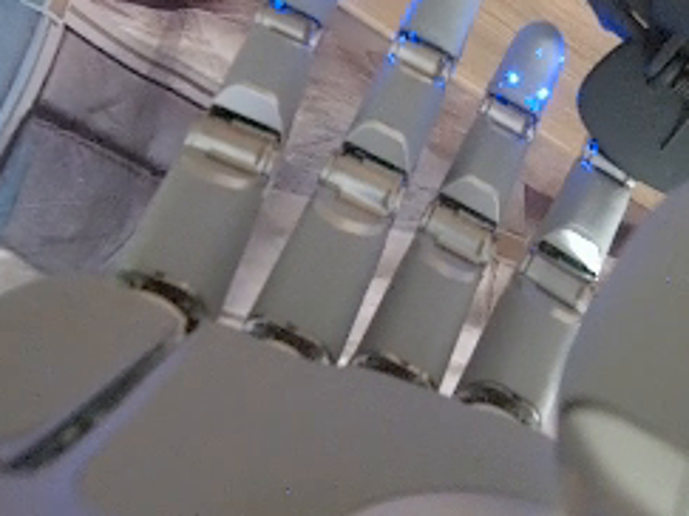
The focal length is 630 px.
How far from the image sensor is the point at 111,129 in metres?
0.475

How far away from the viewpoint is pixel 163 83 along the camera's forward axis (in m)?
0.473

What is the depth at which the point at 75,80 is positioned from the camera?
474 millimetres

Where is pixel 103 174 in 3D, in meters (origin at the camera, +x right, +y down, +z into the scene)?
(-0.164, -0.055, 0.469)

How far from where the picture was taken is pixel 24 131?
1.535ft

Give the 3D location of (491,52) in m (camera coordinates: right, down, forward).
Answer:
(0.102, -0.131, 0.415)

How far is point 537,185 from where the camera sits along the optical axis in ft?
1.585

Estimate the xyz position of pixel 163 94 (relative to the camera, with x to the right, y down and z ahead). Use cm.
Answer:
(-12.6, -10.9, 47.1)

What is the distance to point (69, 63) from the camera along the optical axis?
18.56 inches

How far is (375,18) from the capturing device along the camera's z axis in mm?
461

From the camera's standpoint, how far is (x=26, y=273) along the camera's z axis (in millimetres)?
476

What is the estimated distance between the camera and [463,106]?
18.82 inches
